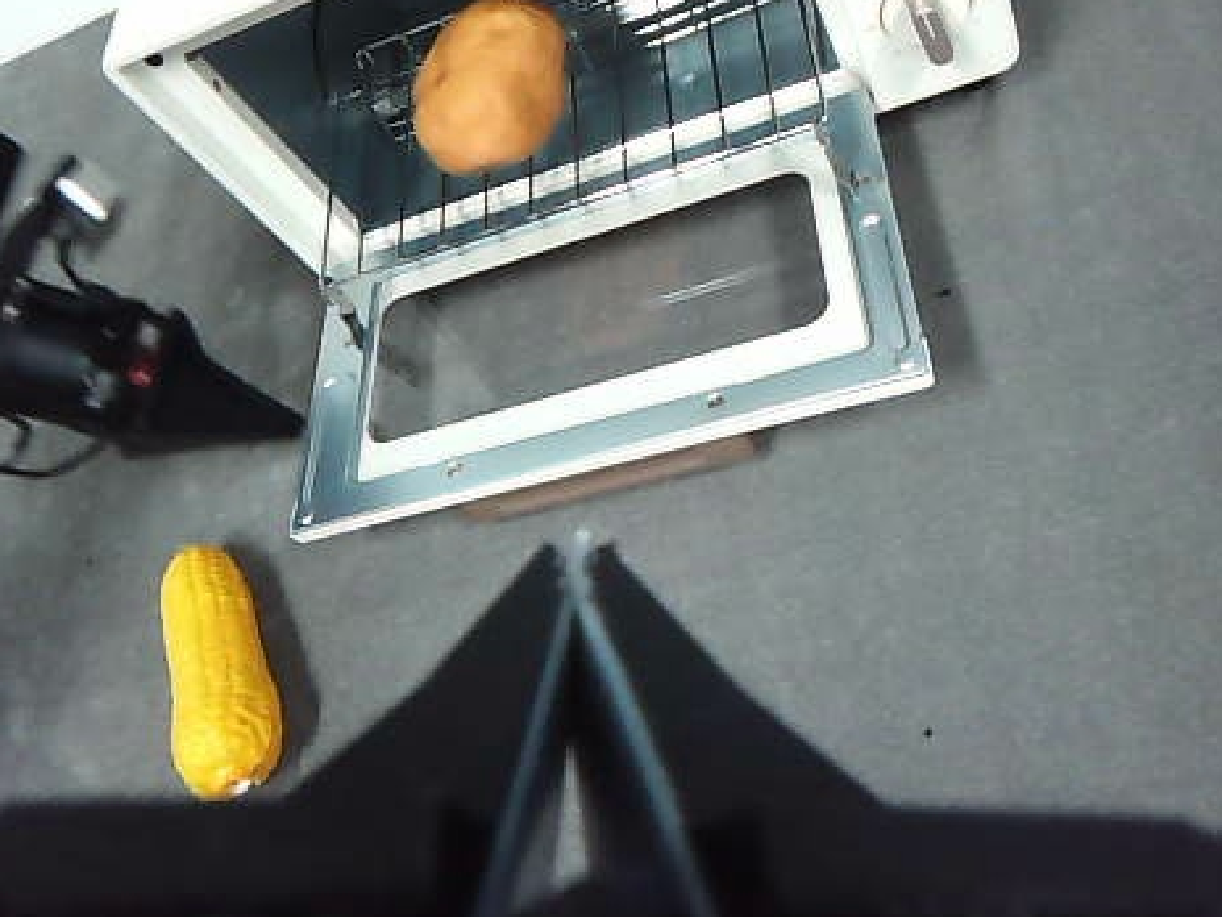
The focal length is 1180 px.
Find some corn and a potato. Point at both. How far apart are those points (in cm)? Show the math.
Corn: at (227, 712), depth: about 50.5 cm
Potato: at (491, 80), depth: about 51.1 cm
Gap in the image plane: about 29.2 cm
Depth gap = 51.1 - 50.5 = 0.6 cm
Distance = sqrt(gap in the image plane^2 + depth gap^2) = sqrt(29.2^2 + 0.6^2) = 29.2 cm
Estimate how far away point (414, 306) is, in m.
0.645
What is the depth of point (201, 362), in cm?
56.6
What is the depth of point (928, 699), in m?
0.427
